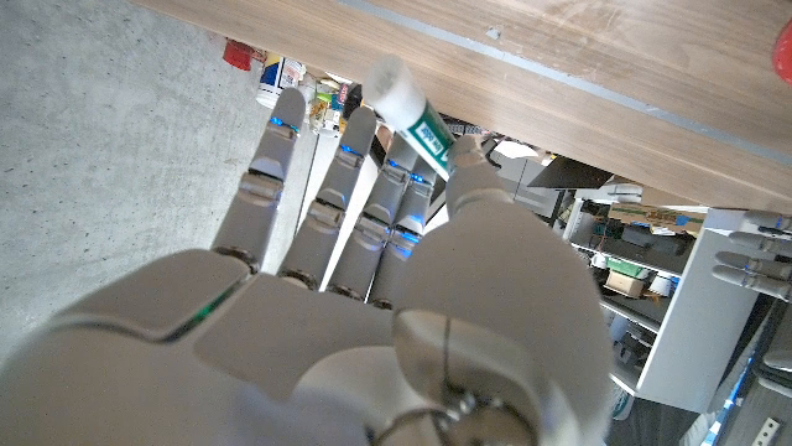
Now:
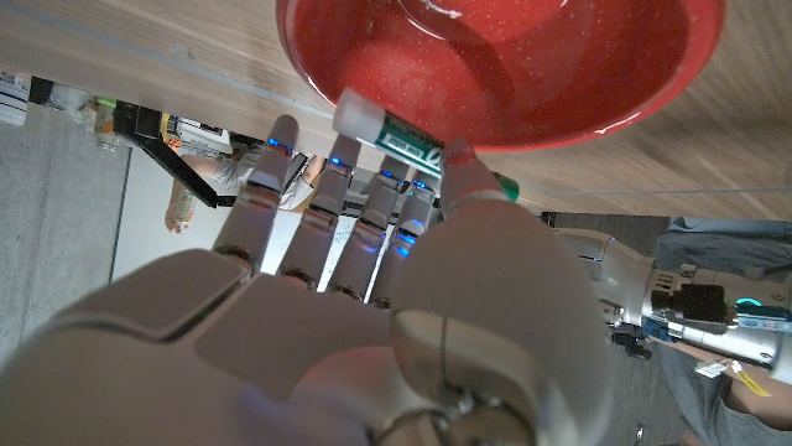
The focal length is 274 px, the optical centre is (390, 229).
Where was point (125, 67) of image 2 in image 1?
[415, 56]
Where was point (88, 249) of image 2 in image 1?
[288, 210]
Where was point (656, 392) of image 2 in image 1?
out of view
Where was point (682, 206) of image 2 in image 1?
out of view
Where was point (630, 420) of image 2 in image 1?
out of view
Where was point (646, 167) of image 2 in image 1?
out of view
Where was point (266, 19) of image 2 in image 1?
out of view
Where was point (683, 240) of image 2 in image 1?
out of view
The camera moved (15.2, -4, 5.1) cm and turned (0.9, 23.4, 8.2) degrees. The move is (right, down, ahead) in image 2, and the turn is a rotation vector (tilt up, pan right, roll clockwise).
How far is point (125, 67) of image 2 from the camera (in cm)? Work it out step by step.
Same point in image 1: (415, 56)
Lens distortion: small, but non-square pixels can throw off triangulation
Estimated depth ≈ 31.6 cm
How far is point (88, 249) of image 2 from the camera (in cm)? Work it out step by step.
Same point in image 1: (288, 210)
Lens distortion: small
Corrected for the turn = (288, 210) rotated by (-0.9, -23.4, -8.2) degrees = (125, 238)
Shift in x = 125 - 88 = 37 px
Pixels from centre = 125 - 390 = -265 px
Depth = (focal length × move right - pixels from centre × move ahead) / shift = (274 × 15.2 - (-265) × 5.1) / 37 = (4164.8 - (-1351.5)) / 37 = 5516.3 / 37 = 149.1 cm
